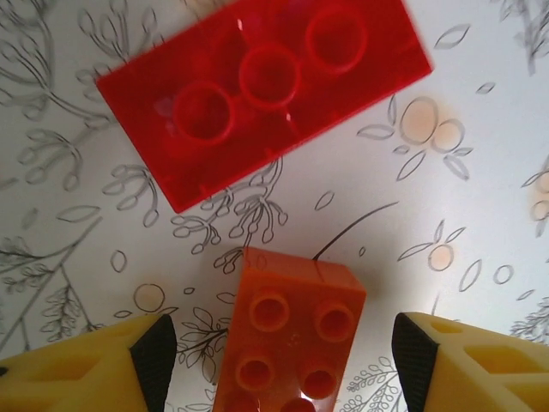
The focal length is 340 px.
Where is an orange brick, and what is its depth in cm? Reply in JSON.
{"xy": [292, 330], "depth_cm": 8.3}
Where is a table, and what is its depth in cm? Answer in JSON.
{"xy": [489, 154], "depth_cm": 9.9}
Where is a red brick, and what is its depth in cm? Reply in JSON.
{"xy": [262, 95], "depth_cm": 7.0}
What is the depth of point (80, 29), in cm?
8.4
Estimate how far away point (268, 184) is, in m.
0.10
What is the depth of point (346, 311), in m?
0.08
